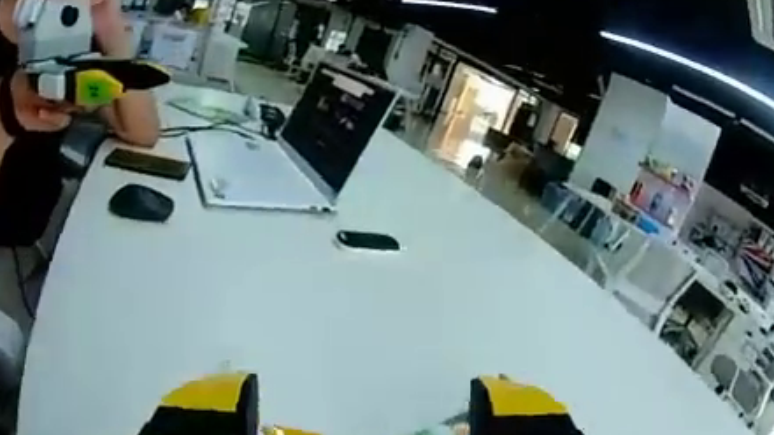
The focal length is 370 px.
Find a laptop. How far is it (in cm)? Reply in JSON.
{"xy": [297, 171], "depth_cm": 82.2}
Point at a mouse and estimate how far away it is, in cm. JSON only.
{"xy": [134, 204], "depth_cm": 46.4}
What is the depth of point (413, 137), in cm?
477.7
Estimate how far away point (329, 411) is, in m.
0.314
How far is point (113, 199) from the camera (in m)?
0.455
